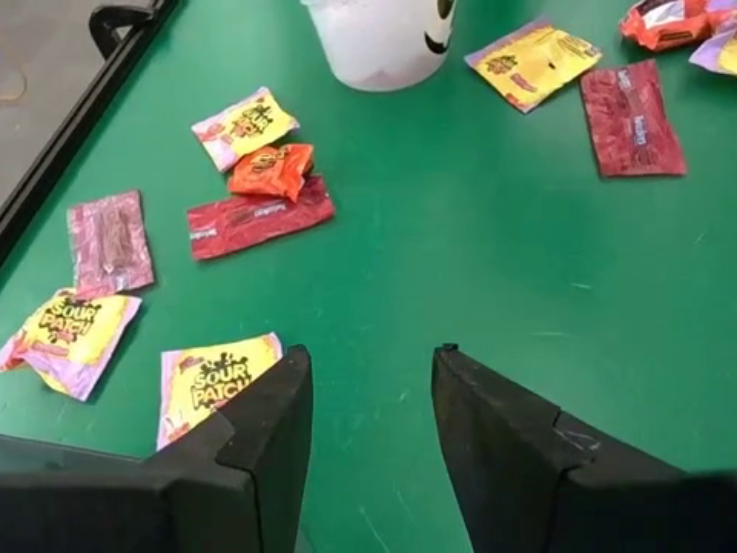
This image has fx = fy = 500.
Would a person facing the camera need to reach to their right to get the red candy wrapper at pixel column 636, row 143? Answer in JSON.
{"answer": "no"}
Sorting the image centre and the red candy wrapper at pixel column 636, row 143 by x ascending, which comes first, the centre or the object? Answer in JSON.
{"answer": "the centre"}
